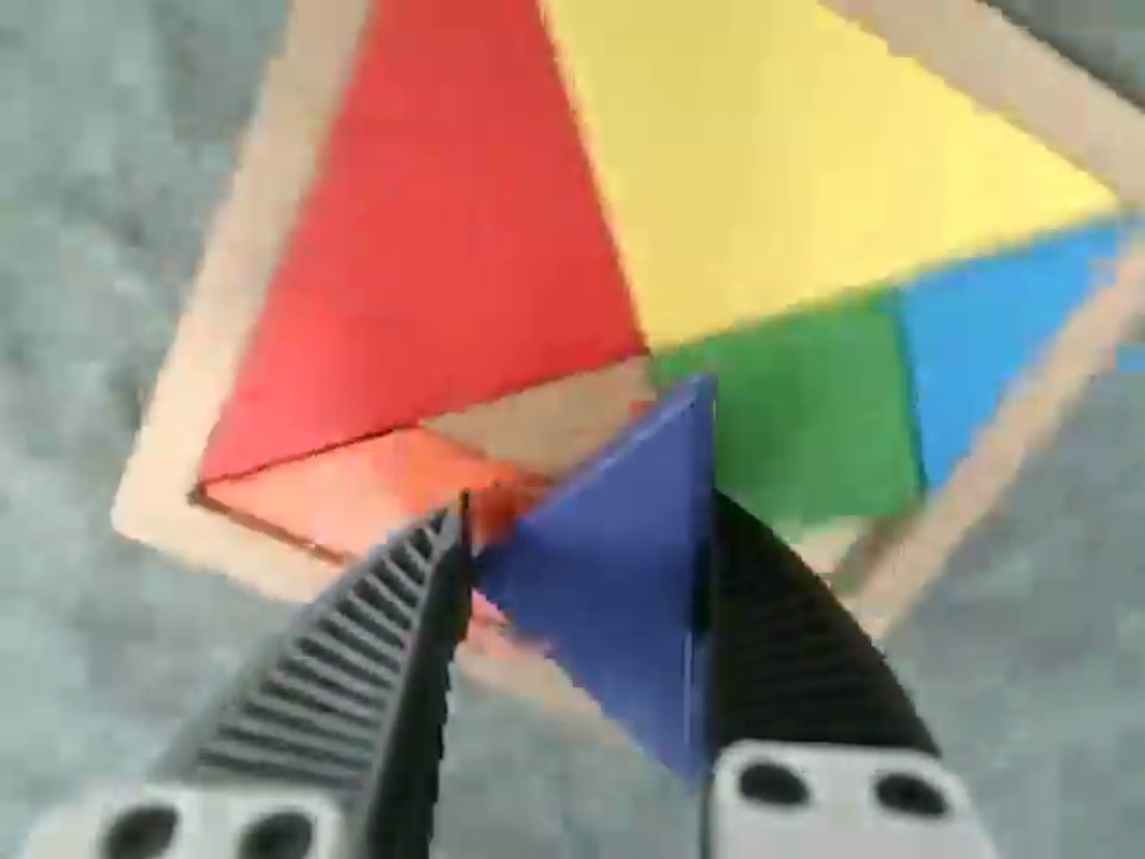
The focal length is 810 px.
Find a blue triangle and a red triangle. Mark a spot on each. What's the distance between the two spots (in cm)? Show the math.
Blue triangle: pixel (594, 573), depth ≈ 12.1 cm
Red triangle: pixel (451, 278), depth ≈ 12.2 cm
Gap across the image ≈ 4.9 cm
Depth gap = 12.2 − 12.1 = 0.1 cm
Distance = √(gap across the image² + depth gap²) = √(4.9² + 0.1²) = 4.9 cm
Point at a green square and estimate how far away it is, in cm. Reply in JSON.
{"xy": [813, 412], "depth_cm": 13.0}
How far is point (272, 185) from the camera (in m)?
0.117
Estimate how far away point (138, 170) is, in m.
0.117
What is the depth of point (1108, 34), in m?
0.109
